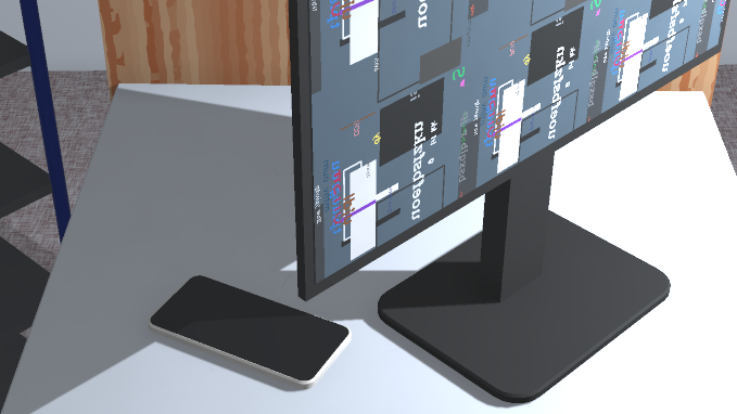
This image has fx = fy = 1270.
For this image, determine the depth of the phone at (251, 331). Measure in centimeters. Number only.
104.6
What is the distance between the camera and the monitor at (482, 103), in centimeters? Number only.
90.7
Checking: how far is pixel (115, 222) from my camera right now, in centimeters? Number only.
118.0
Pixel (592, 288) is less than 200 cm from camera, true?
yes
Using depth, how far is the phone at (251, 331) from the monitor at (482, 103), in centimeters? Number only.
28.7
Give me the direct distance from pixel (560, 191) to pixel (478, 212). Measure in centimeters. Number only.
9.0
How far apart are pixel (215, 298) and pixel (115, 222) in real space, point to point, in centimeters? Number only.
15.9
